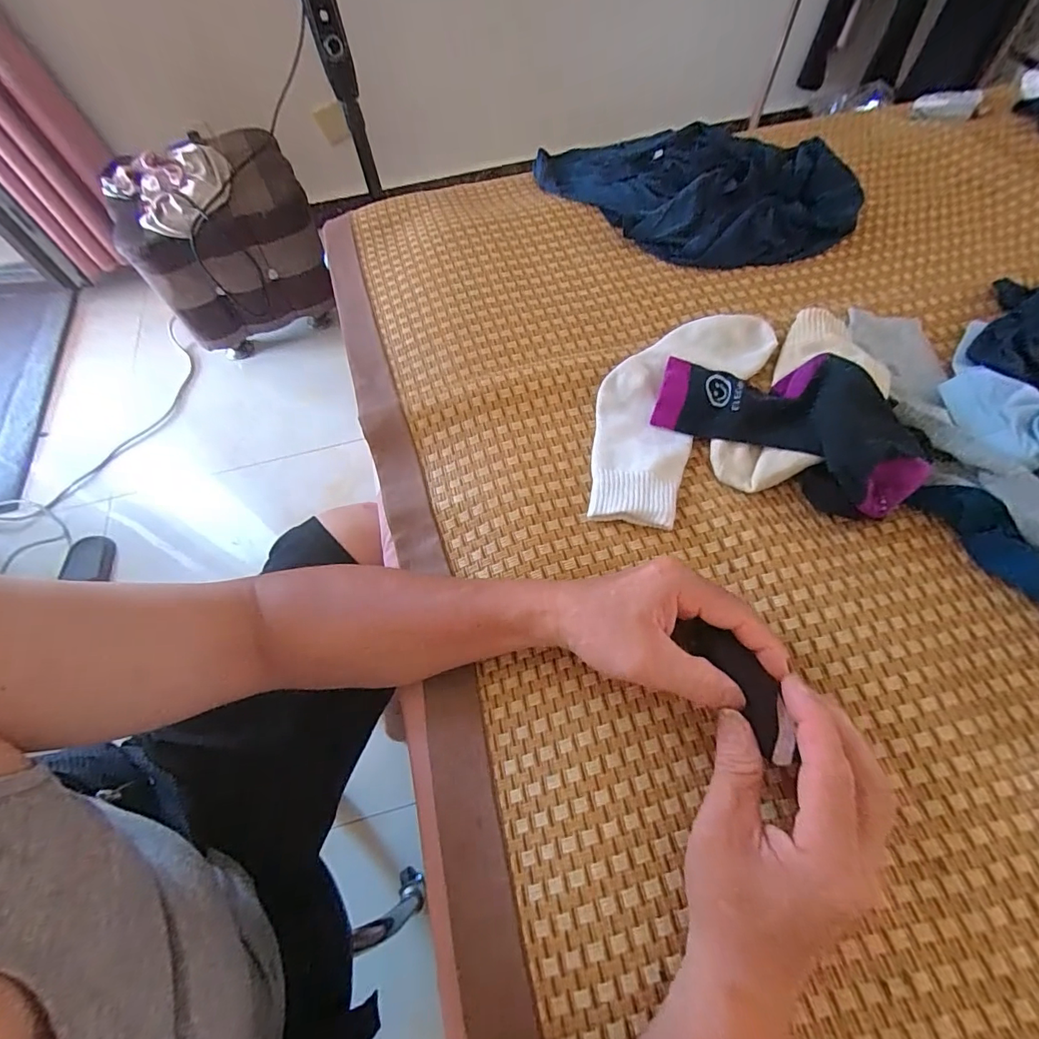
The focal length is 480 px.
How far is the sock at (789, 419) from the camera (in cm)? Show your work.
Opposite edges: (672, 357), (924, 485)
Real span ~ 24.7 cm
Span in the image = sqrt((924 - 672)**2 + (485 - 357)**2) = 283 px
Depth = focal length * real span / span in the image = 480 * 24.7 / 283 = 41.9 cm
